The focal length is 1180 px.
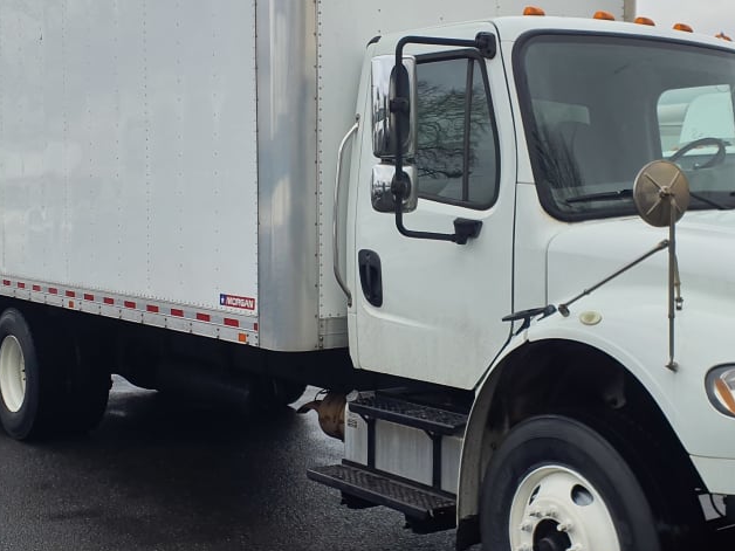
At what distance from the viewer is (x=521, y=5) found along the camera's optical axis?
6.52 meters

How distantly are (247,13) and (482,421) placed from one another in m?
2.47

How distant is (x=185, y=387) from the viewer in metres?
8.13

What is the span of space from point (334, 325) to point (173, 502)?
224 cm

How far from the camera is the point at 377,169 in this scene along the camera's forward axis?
5410 millimetres

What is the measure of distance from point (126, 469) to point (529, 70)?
15.9ft

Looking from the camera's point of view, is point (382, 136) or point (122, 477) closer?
point (382, 136)

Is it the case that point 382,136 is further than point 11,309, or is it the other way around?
point 11,309

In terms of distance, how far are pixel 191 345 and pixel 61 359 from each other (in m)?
1.68

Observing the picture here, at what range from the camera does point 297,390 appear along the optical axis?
338 inches

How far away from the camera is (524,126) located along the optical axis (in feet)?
15.8

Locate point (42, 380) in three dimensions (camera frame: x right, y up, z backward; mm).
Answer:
(-2419, -785, -8970)

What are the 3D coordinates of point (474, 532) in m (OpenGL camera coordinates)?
(0.46, -1.10, -5.06)

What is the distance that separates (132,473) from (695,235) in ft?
16.8

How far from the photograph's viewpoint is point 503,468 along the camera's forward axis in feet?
15.3

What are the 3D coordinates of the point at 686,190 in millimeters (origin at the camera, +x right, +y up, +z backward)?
(1089, 292, -3982)

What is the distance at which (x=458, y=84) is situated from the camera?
508cm

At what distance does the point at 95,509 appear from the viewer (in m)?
7.39

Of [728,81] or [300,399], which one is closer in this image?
[728,81]

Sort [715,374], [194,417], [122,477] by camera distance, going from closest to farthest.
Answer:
[715,374] → [122,477] → [194,417]

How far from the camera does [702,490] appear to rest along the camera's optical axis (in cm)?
422

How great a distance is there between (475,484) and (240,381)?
2836 mm

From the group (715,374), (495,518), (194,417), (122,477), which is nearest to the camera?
(715,374)
